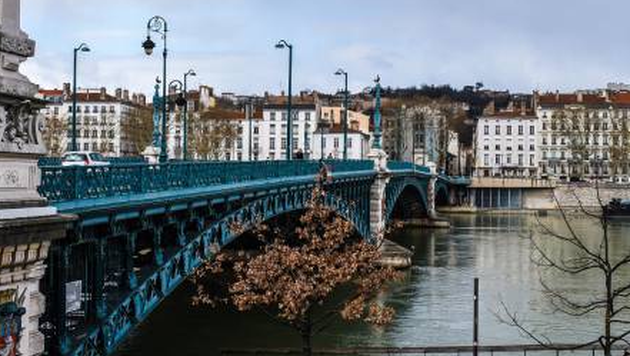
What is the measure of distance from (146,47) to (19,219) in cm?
1792

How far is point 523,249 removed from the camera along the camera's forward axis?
69172 millimetres

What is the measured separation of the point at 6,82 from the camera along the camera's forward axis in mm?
13347

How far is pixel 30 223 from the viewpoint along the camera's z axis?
13.5m

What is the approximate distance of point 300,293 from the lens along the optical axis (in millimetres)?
19337

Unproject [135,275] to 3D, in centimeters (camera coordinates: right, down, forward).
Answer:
(-377, 204, 2164)

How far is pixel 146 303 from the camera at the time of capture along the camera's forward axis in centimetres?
2208

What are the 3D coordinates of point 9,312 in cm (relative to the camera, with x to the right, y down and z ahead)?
(-398, 175, 1346)

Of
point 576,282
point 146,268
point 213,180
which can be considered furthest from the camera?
point 576,282

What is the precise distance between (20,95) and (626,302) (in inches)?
1245

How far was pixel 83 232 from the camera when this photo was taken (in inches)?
733

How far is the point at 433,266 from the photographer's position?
189 feet

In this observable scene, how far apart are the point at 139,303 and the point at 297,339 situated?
12.6 m

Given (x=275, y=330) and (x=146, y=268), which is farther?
(x=275, y=330)

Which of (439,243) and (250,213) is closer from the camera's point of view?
(250,213)

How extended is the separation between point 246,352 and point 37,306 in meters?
11.4

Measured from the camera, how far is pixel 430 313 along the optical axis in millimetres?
39485

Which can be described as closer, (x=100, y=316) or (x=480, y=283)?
(x=100, y=316)

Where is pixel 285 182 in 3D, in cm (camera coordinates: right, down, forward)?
(-99, 14, 3389)

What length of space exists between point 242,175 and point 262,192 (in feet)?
4.54

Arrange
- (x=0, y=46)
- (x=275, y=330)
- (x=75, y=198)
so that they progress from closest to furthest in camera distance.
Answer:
1. (x=0, y=46)
2. (x=75, y=198)
3. (x=275, y=330)

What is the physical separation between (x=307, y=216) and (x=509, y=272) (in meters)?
35.5

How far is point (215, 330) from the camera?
35113 millimetres
